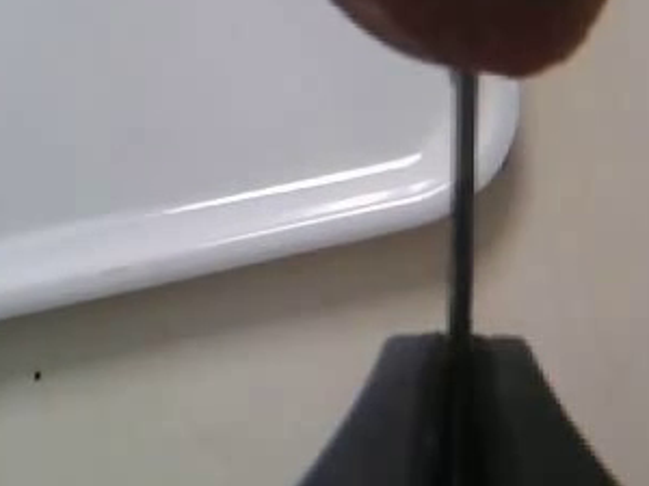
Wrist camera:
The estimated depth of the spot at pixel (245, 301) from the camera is 9.7 inches.
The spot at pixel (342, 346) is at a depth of 9.6 inches.
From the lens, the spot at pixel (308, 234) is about 9.5 inches away.
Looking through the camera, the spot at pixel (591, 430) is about 9.4 inches away.
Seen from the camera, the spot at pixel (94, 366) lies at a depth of 9.7 inches.
